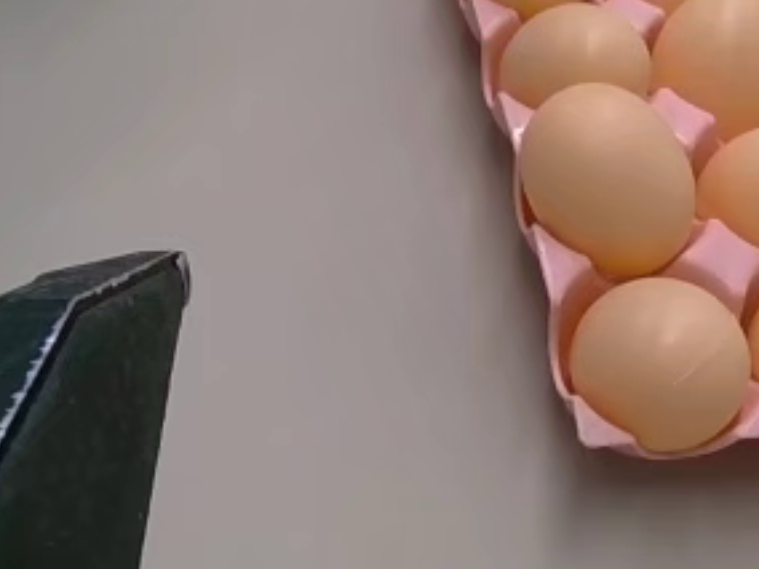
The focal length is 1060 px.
- width of the egg at pixel (658,359) in scene (centimetres): 3.8
